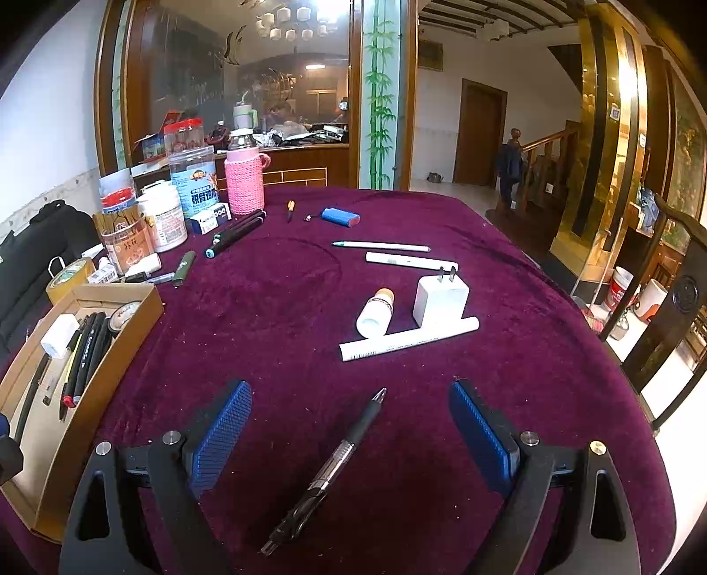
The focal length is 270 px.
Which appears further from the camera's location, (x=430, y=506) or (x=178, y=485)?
(x=430, y=506)

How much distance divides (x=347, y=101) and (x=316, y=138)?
0.906 ft

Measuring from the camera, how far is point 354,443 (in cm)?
16.1

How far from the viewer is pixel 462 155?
3.936m

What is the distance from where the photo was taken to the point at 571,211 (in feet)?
4.856

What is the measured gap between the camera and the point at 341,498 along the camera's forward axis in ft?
0.450

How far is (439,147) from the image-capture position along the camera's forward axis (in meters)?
3.849

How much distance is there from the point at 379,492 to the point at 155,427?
176 mm

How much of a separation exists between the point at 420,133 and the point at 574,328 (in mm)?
4533

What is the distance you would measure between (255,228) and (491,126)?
16.732 feet

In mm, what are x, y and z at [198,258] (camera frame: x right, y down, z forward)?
(-237, -74, 377)

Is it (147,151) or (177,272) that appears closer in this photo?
(177,272)

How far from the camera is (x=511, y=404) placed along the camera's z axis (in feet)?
0.613

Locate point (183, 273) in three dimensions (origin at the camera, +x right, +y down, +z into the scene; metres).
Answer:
(-0.230, -0.045, 0.326)

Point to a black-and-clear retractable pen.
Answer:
[329, 469]

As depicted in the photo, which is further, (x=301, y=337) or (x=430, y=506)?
(x=301, y=337)

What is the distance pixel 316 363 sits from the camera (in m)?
0.226

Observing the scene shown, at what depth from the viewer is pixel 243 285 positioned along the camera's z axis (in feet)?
1.035
